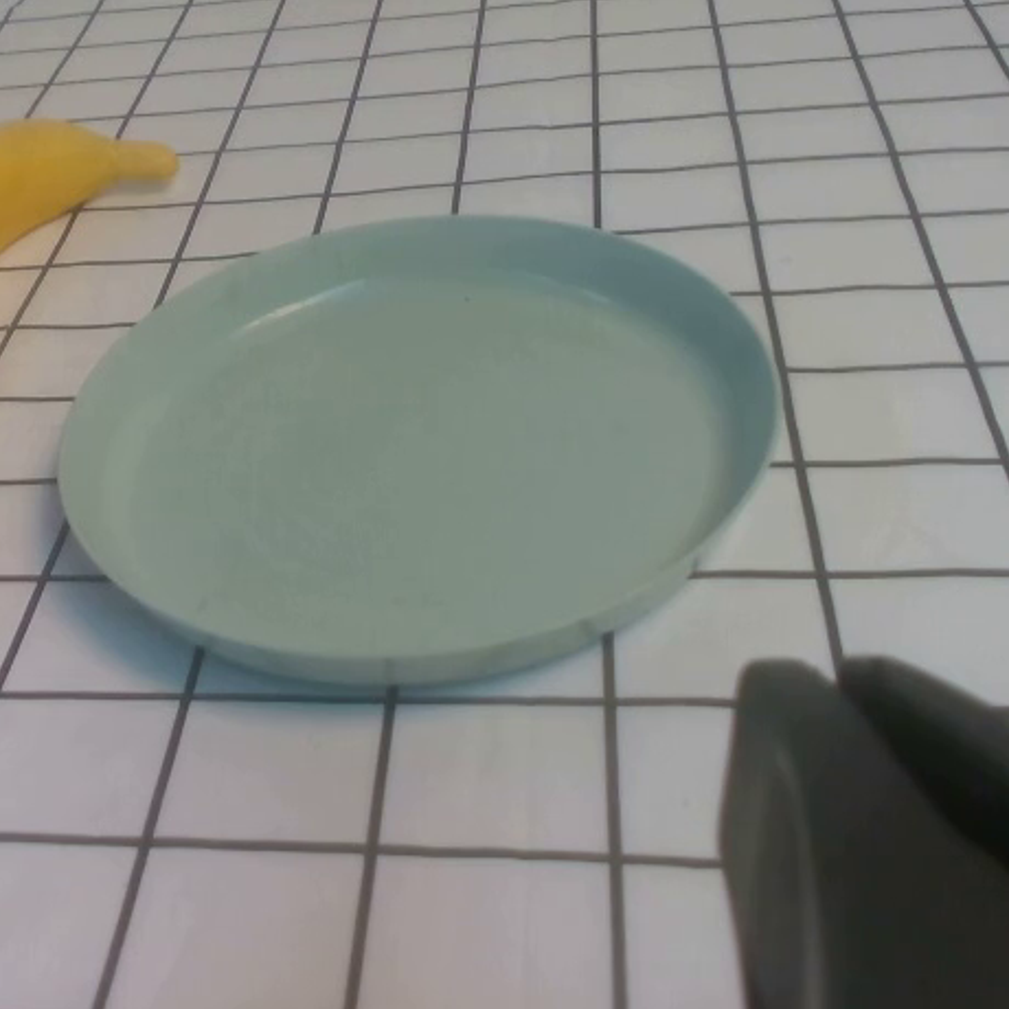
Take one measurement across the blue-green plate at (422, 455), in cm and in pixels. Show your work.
Actual size ≈ 18.8 cm
Opposite edges: (66, 516), (776, 387)
Size in the image = √((776 - 66)² + (516 - 387)²) = 722 px
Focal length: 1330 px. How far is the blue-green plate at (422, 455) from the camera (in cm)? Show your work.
Depth = focal length · actual size / size in the image = 1330 · 18.8 / 722 = 34.6 cm
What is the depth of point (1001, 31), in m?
0.52
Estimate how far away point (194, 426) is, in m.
0.39
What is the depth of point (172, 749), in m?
0.30
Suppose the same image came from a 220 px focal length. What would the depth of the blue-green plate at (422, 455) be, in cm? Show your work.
Depth = focal length · actual size / size in the image = 220 · 18.8 / 722 = 5.7 cm
